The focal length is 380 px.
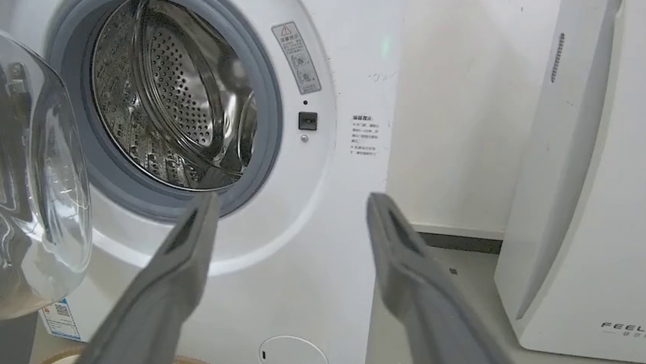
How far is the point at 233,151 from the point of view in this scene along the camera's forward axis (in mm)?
884

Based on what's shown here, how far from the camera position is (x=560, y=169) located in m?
0.64

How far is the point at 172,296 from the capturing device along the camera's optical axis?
0.252ft

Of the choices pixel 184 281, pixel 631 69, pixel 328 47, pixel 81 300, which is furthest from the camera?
pixel 81 300

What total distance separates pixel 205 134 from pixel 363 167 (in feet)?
1.80

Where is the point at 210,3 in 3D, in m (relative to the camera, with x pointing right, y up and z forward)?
(-0.125, 0.199, 0.406)

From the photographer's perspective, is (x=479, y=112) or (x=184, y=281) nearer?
(x=184, y=281)

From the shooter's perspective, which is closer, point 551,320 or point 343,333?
point 343,333

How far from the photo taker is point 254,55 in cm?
42.4

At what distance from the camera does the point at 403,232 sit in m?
0.10

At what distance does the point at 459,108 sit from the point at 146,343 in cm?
93.9

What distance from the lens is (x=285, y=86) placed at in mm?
438

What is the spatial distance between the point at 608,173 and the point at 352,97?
0.41 meters

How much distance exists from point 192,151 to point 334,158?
0.55 m

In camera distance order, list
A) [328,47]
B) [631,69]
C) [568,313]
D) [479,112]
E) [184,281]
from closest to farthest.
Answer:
[184,281] < [328,47] < [631,69] < [568,313] < [479,112]

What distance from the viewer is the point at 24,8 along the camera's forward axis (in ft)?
1.44

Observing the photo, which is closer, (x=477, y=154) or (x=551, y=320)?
(x=551, y=320)

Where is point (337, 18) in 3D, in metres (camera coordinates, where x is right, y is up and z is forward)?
(0.015, 0.166, 0.384)

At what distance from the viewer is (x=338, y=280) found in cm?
52.1

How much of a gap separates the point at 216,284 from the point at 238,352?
14.4 centimetres

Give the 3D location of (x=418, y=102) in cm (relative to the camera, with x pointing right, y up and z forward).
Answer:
(22.7, 19.1, 92.0)

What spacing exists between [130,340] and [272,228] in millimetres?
457

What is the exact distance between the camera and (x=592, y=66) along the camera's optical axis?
554 millimetres
